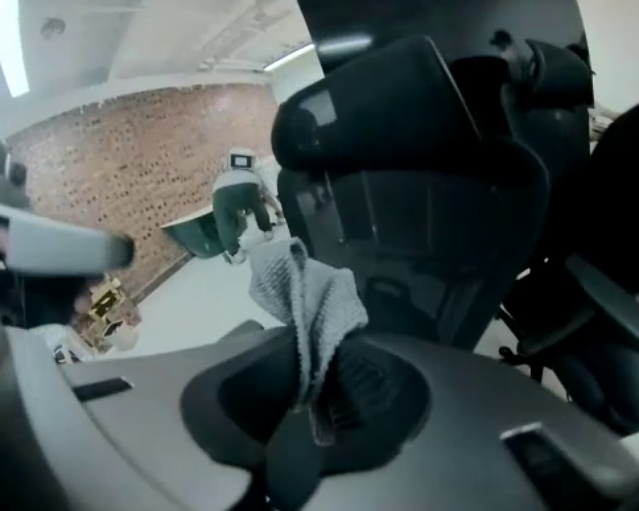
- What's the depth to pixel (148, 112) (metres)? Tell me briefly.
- 1.78 m, roughly.
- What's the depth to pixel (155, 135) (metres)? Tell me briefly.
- 1.94 m, roughly.
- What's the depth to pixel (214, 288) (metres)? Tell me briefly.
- 1.92 m, roughly.
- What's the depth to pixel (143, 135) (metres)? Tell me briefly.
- 1.80 m, roughly.
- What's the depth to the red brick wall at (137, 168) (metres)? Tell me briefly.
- 1.85 m, roughly.
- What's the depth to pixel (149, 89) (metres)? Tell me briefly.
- 1.68 m, roughly.
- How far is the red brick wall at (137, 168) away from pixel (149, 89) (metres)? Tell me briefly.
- Just about 1.27 m.
